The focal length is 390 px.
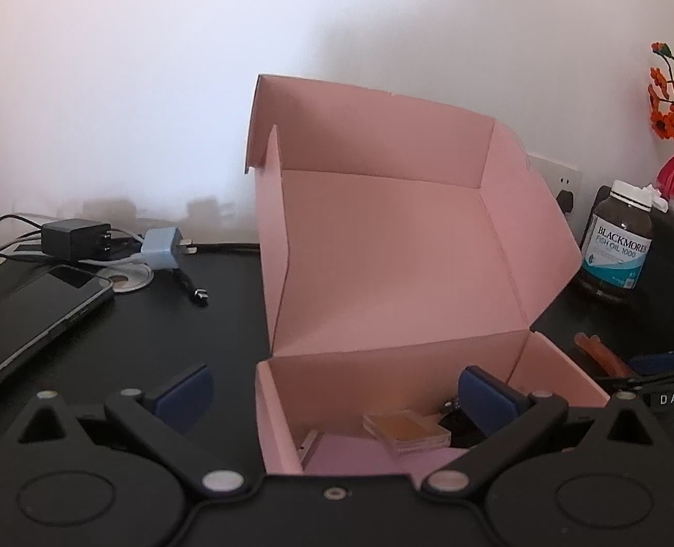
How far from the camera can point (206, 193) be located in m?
0.419

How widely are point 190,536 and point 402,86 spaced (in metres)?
0.479

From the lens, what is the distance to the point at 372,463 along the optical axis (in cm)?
16.6

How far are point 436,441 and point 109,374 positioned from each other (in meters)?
0.200

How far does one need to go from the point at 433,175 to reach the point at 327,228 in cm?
9.6

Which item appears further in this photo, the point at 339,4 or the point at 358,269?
the point at 339,4

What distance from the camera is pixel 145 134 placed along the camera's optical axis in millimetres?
369

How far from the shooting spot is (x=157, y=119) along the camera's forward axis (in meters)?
0.366

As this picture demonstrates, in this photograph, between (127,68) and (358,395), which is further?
(127,68)

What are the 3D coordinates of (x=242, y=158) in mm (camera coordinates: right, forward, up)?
(-107, 414, 130)

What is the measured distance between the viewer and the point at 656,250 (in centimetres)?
43.5

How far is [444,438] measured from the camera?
170 mm

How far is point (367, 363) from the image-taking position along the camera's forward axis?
0.186 m

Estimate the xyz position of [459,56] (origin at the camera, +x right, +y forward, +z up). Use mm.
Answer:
(160, 429, 284)

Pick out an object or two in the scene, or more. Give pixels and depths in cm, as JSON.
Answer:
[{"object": "smartphone", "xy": [20, 323], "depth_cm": 20.9}, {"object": "fish-oil bottle", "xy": [618, 246], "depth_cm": 40.8}, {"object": "black desk", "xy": [231, 334], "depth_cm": 27.8}, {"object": "amber insert", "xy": [407, 429], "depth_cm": 18.4}, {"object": "open pink cardboard box", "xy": [386, 246], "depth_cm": 21.7}]

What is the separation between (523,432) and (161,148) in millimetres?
427

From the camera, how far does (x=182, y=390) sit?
0.331ft
